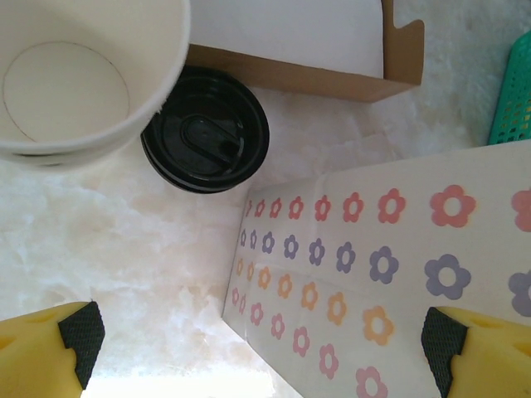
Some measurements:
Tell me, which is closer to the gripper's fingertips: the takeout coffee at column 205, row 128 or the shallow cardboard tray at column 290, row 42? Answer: takeout coffee
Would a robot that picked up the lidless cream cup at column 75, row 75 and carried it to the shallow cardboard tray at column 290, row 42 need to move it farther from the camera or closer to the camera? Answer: farther
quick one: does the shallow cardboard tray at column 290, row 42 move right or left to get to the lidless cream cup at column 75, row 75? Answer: left
